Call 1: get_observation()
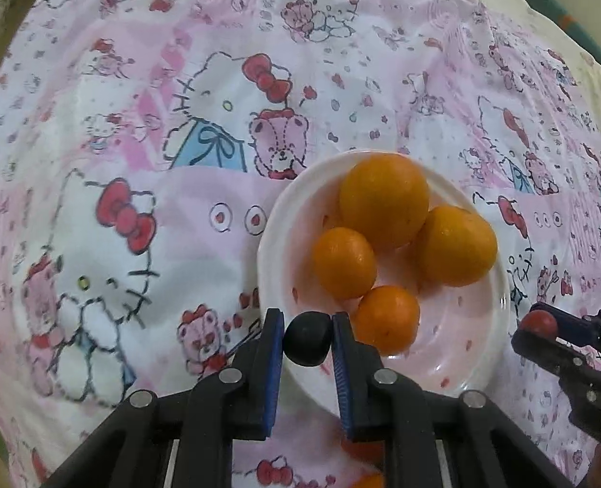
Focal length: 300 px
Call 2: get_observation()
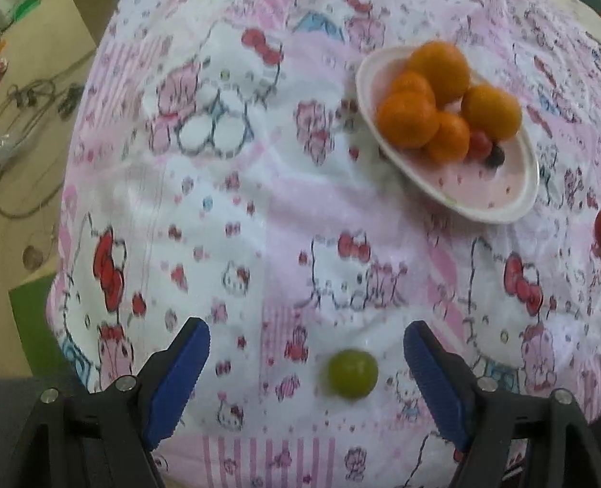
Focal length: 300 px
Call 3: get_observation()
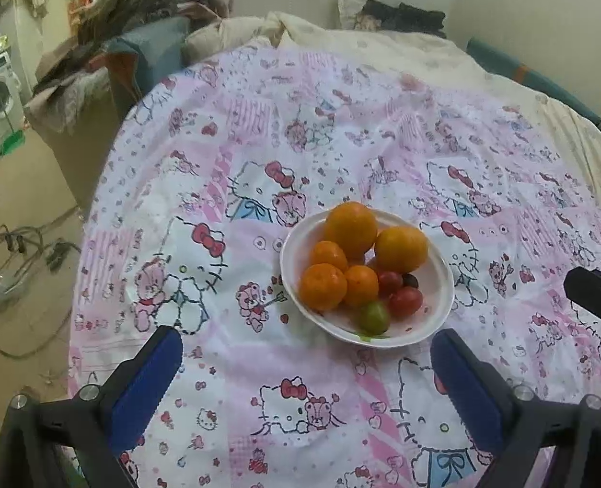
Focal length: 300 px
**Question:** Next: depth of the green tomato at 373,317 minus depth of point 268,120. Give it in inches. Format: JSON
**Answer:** {"result_in": -9.8}

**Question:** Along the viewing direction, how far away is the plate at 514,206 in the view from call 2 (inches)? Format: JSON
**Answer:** {"result_in": 7.9}

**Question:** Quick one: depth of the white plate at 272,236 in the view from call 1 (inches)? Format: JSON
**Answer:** {"result_in": 6.7}

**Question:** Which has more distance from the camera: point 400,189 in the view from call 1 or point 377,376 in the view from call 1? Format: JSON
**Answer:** {"result": "point 400,189 in the view from call 1"}

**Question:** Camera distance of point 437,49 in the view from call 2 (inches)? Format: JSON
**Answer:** {"result_in": 7.7}

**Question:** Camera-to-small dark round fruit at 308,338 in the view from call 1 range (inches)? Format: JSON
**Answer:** {"result_in": 4.1}

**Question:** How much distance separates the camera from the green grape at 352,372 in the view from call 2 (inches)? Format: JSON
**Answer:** {"result_in": 6.1}

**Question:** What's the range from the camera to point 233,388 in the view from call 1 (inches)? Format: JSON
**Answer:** {"result_in": 2.7}

